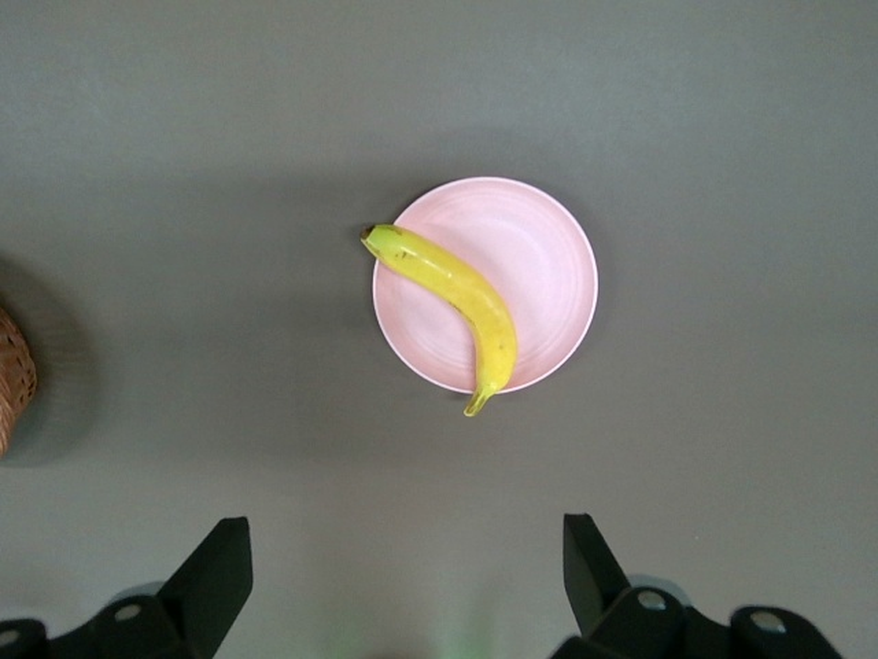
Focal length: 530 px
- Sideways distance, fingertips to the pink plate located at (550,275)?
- About 11.1 centimeters to the right, I think.
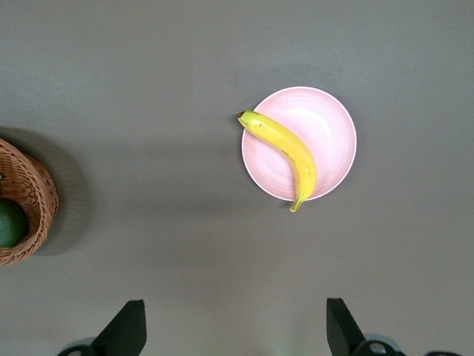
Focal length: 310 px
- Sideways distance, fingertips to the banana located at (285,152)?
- About 6.2 centimeters to the right, I think.
